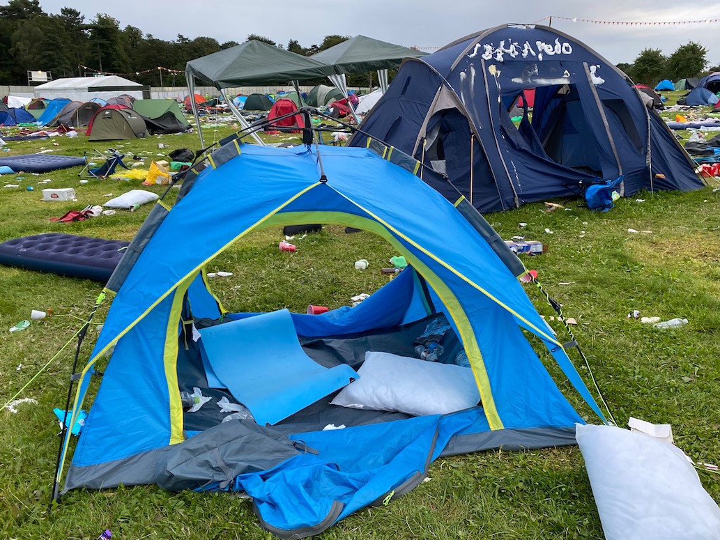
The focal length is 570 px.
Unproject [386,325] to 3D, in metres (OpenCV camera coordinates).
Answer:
(0.20, 0.42, 4.26)

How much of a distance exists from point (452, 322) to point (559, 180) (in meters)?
5.16

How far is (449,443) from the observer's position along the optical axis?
9.50 ft

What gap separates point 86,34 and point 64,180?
5118 cm

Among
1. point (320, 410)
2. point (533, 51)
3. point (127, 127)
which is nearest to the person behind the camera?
point (320, 410)

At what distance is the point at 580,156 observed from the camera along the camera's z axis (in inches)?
325

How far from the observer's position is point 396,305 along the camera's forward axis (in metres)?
4.20

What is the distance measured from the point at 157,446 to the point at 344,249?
352 centimetres

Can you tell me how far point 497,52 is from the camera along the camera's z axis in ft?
23.4

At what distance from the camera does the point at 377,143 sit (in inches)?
132

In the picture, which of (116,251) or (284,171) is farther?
(116,251)

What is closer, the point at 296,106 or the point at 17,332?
the point at 17,332

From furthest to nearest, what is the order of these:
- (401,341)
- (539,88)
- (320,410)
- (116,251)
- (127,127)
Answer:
(127,127), (539,88), (116,251), (401,341), (320,410)

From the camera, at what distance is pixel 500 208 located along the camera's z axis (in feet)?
23.5

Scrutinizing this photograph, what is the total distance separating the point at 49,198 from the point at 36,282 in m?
4.03

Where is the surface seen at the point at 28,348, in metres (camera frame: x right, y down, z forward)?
(-2.34, 0.55, 3.93)

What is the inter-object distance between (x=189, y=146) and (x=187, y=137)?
2.50 meters

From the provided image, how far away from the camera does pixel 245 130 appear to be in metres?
2.90

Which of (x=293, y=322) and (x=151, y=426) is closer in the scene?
(x=151, y=426)

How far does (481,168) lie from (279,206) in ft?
15.9

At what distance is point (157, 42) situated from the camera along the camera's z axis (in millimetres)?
56587

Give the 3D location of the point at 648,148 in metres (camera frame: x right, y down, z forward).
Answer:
(3.88, -1.64, 7.71)

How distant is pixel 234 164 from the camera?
119 inches
